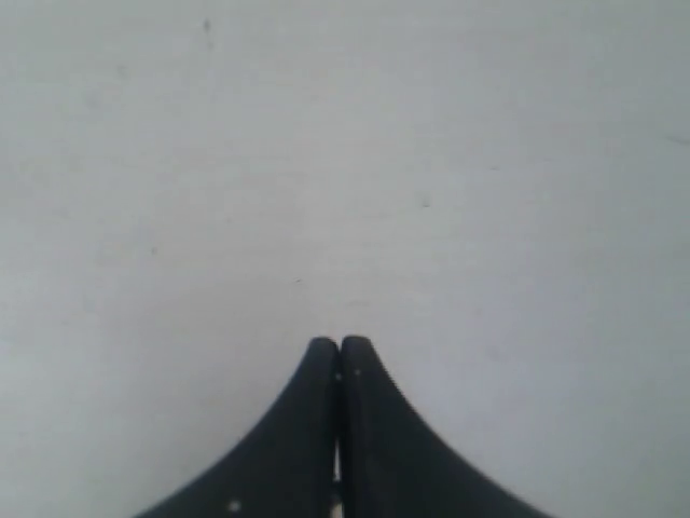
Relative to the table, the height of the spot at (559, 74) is 0 cm.
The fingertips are 15 cm off the table.
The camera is 28 cm above the table.
